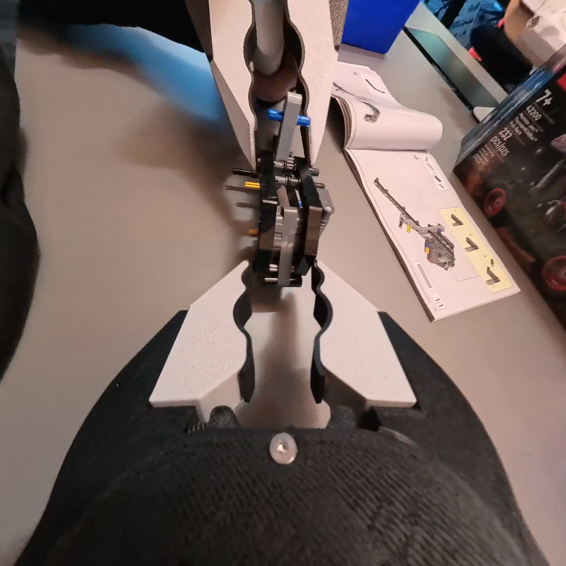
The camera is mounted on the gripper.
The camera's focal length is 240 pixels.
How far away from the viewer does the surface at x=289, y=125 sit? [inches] about 5.3 inches
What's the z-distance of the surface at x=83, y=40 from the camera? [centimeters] about 22.5 centimeters
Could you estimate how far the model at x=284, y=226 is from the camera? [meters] about 0.132 meters
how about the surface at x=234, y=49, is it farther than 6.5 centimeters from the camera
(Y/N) Y
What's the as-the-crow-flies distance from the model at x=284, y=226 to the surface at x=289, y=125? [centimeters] about 5.9 centimeters
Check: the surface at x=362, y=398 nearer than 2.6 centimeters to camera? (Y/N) N
